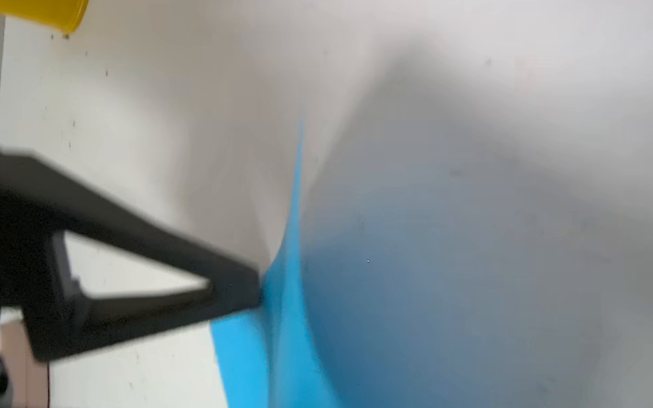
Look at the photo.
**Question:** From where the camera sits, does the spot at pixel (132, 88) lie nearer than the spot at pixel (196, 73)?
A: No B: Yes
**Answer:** A

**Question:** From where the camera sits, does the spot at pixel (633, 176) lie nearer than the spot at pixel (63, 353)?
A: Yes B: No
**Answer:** A

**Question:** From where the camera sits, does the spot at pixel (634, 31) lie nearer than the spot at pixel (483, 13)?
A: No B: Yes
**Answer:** B

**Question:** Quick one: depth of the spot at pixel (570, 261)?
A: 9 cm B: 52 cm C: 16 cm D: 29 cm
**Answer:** A

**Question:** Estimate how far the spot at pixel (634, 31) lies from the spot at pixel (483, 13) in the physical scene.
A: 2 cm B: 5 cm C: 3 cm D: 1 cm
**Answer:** C

